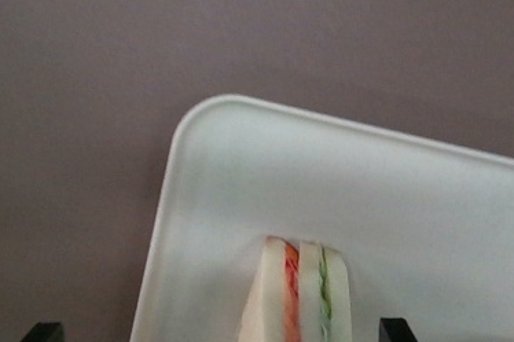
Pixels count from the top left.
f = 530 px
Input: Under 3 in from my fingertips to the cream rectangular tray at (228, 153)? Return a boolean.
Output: False
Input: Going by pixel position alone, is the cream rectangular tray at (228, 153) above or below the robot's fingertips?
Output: Above
